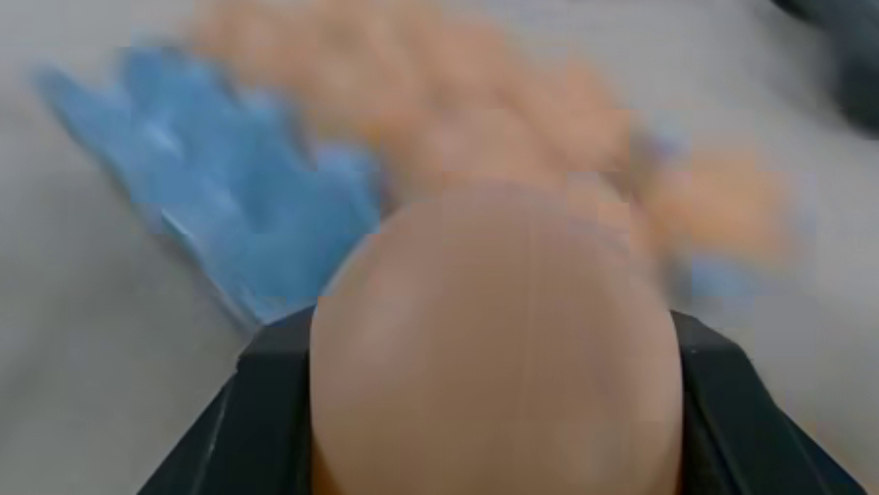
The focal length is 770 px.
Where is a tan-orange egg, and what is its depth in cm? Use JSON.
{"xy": [496, 361], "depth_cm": 6.4}
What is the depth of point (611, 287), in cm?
6.9
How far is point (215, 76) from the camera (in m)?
0.268
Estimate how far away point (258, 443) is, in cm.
6.3
